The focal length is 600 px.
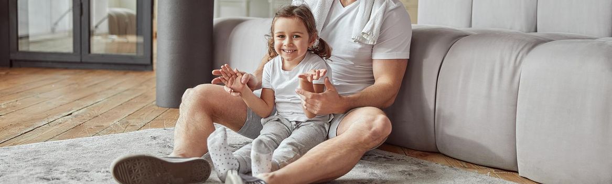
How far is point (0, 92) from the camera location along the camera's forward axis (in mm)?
2941

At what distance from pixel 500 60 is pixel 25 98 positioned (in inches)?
86.4

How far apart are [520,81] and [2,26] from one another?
144 inches

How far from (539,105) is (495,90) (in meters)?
0.16

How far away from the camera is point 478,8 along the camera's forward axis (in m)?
2.40

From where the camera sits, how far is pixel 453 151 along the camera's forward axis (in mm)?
1786

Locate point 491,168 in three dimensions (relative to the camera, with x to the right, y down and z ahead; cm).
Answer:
(53, 22, 172)

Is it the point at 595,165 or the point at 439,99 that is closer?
the point at 595,165

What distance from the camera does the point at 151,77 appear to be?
153 inches

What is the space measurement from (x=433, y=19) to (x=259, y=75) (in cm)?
112

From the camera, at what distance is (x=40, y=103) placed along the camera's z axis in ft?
8.76

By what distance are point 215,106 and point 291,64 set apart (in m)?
0.24

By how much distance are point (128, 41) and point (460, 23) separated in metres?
2.49

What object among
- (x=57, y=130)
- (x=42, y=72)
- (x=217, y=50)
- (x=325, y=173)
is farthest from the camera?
(x=42, y=72)

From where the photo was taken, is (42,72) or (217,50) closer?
(217,50)

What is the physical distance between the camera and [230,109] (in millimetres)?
1680

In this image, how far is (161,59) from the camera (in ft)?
8.63

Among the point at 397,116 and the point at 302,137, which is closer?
the point at 302,137

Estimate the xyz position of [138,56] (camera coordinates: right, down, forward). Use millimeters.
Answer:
(-1167, -247, 4184)

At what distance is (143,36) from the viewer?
13.5ft

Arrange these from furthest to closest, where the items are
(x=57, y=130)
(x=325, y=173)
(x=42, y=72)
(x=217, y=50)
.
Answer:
(x=42, y=72) > (x=217, y=50) > (x=57, y=130) > (x=325, y=173)

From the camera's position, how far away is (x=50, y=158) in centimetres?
167

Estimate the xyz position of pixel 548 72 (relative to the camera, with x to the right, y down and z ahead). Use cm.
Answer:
(60, -5, 148)
